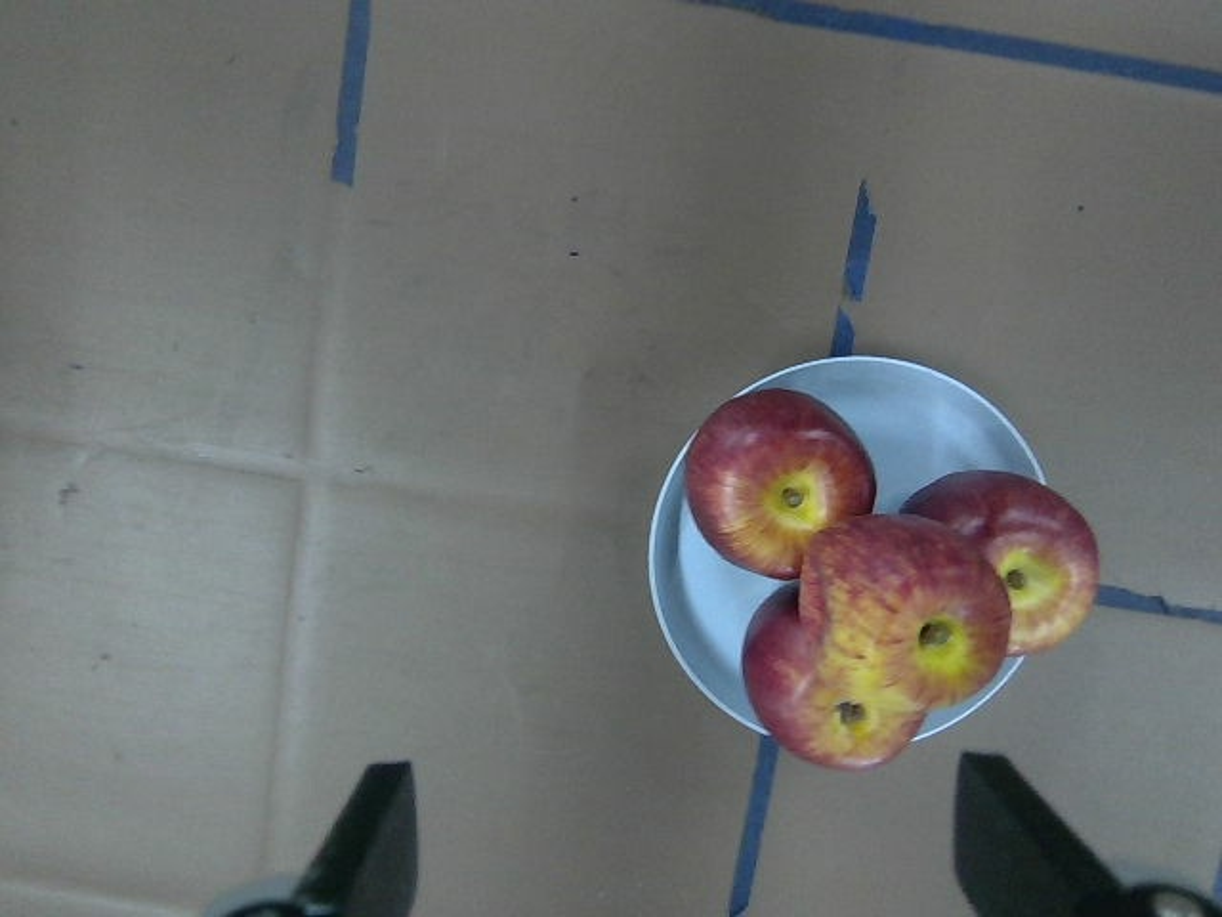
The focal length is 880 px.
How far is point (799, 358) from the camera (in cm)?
40.3
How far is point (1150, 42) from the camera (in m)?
0.38
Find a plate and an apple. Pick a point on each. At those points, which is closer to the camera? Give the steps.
Plate: pixel (927, 428), depth ~ 40.3 cm
Apple: pixel (778, 469), depth ~ 34.0 cm
Compare the depths: 34.0 < 40.3
Closer: apple
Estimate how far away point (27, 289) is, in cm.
40.5
